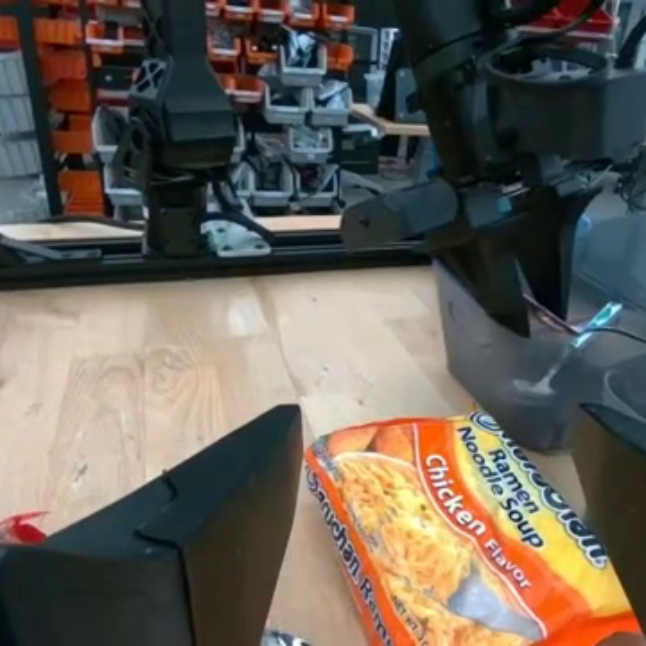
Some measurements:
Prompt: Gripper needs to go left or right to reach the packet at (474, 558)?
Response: For the packet at (474, 558), it's right.

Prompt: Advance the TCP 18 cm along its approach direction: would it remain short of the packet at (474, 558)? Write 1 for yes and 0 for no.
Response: 0

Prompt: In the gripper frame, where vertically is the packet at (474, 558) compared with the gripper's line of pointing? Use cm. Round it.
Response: Approximately 11 cm down.

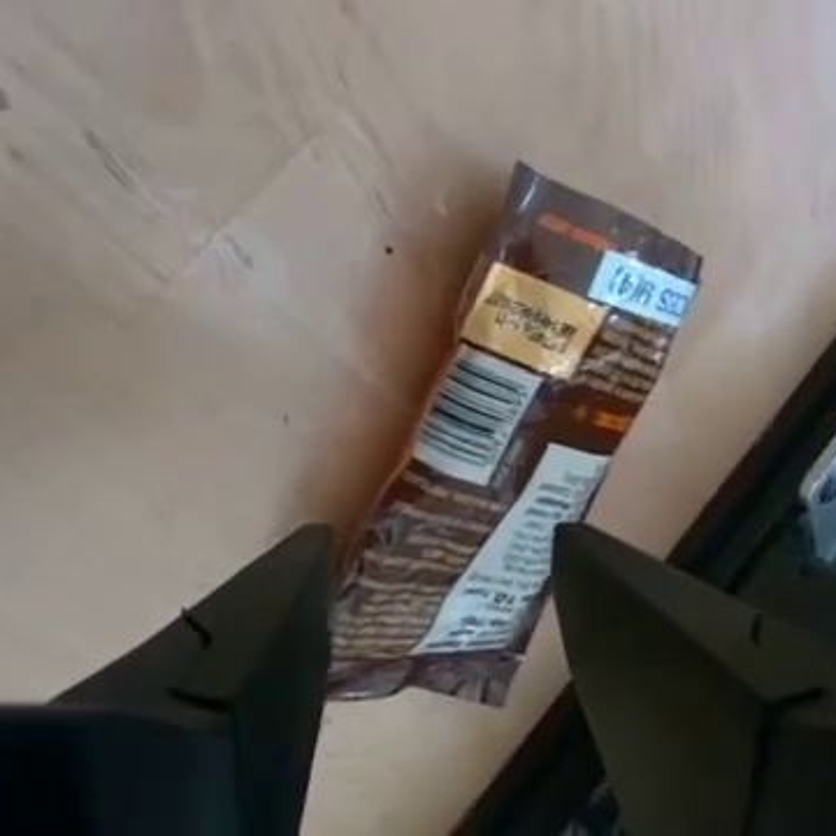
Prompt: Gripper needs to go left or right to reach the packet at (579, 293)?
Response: For the packet at (579, 293), it's right.

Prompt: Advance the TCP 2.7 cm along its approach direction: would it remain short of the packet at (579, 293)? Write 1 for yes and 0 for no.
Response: 1

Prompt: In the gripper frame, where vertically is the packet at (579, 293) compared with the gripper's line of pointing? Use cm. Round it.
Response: Approximately 3 cm up.

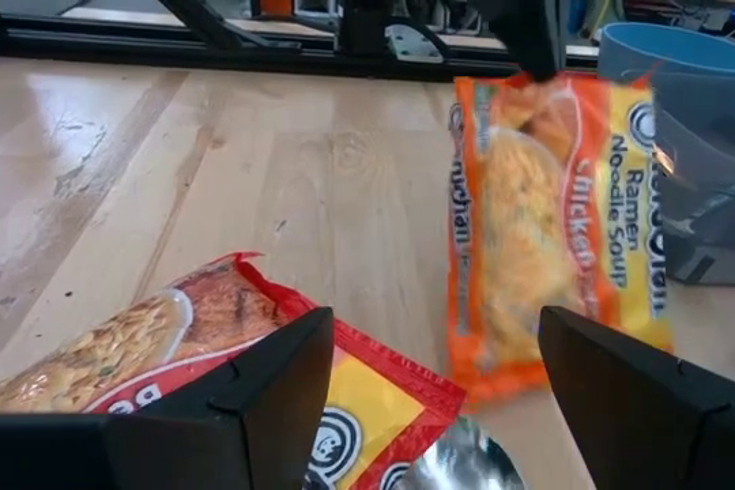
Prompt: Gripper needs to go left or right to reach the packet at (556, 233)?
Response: For the packet at (556, 233), it's right.

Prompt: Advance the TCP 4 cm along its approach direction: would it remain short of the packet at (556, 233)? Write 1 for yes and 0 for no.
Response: 1

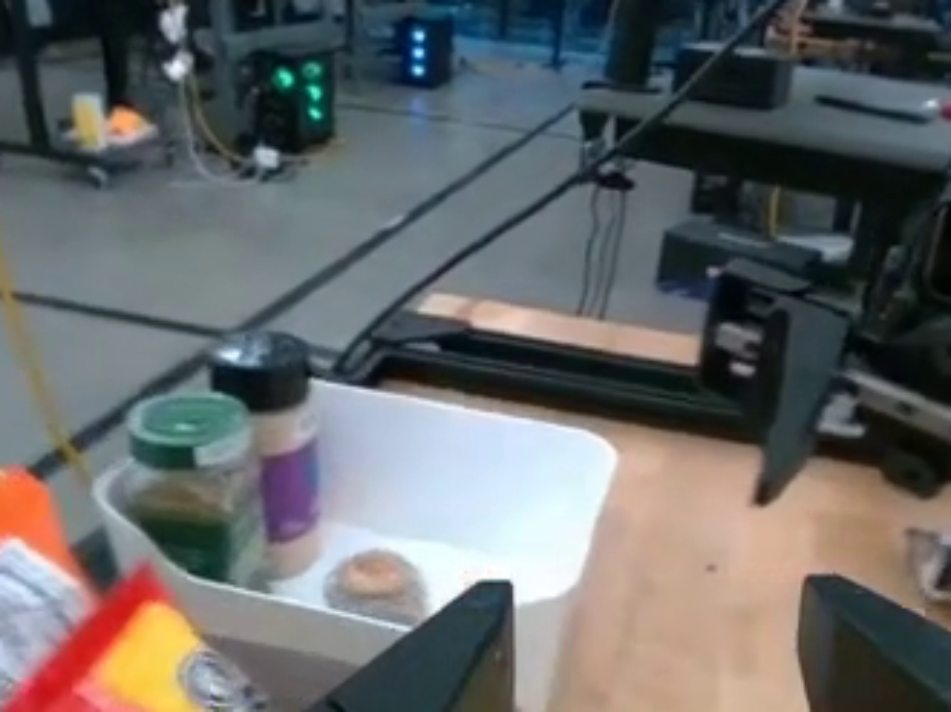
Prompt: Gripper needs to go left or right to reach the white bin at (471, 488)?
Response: For the white bin at (471, 488), it's left.

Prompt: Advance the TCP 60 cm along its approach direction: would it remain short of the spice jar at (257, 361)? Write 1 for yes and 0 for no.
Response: 0

